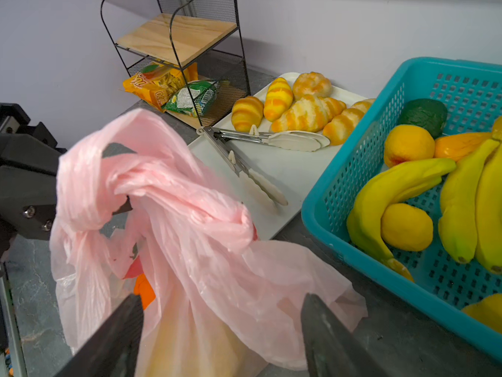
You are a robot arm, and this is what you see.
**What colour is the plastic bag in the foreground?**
The plastic bag is a translucent pale pink.

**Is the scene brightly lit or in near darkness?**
Brightly lit

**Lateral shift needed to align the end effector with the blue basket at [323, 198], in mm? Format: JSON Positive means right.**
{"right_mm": 125}

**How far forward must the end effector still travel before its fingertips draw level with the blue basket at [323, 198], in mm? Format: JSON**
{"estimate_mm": 186}

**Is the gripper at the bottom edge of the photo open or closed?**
Open

